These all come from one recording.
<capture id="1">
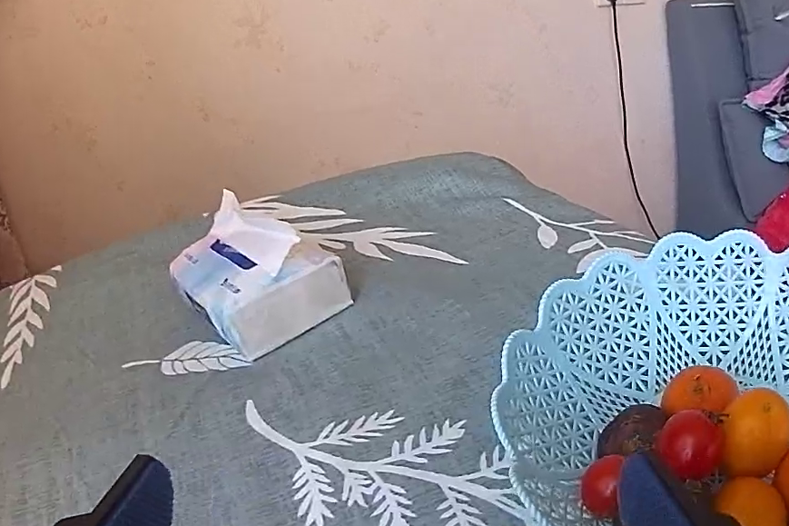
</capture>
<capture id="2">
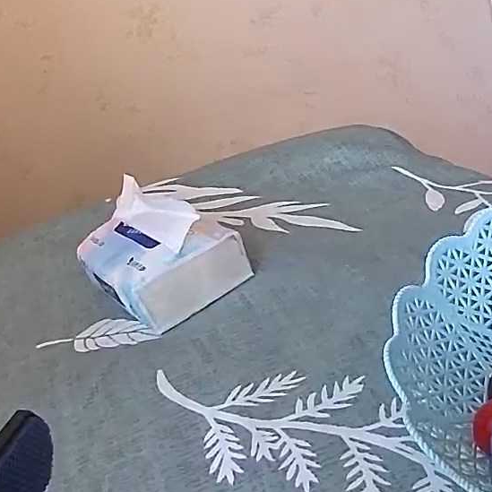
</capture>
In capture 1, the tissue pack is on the left.
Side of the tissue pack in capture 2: left.
